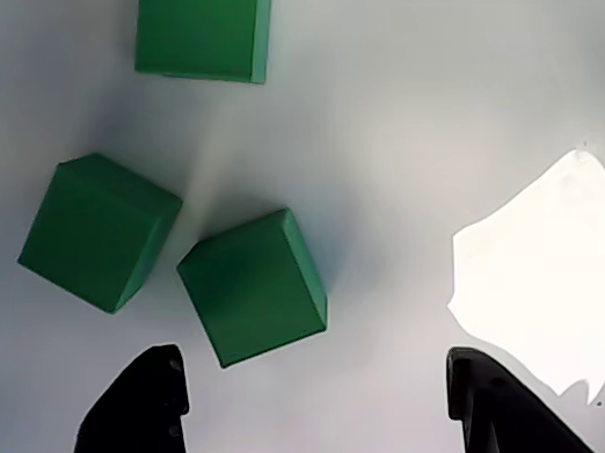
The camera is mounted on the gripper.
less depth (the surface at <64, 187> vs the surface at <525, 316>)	The surface at <64, 187>.
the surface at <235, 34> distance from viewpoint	102 millimeters.
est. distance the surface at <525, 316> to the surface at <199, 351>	74 millimeters.
